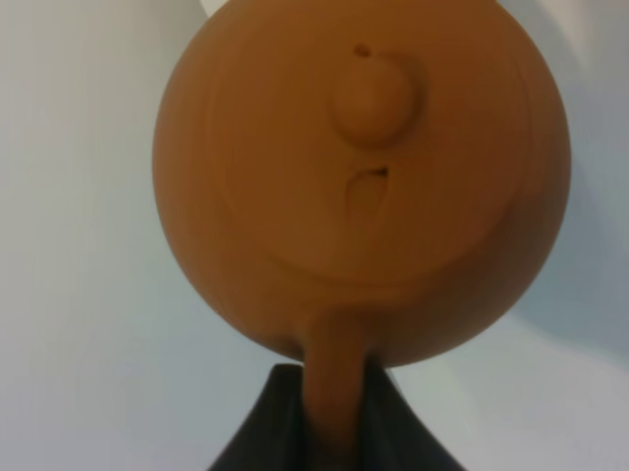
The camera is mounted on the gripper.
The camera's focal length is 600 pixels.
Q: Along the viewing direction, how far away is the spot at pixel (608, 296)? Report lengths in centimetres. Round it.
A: About 20 centimetres
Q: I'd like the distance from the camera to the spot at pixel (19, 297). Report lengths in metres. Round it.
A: About 0.31 metres
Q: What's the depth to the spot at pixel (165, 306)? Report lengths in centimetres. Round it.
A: About 31 centimetres
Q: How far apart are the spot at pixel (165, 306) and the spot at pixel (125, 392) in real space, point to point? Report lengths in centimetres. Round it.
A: About 6 centimetres
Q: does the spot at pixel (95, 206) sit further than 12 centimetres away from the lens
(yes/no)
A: Yes
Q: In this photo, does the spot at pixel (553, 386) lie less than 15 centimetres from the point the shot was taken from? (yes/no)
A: No
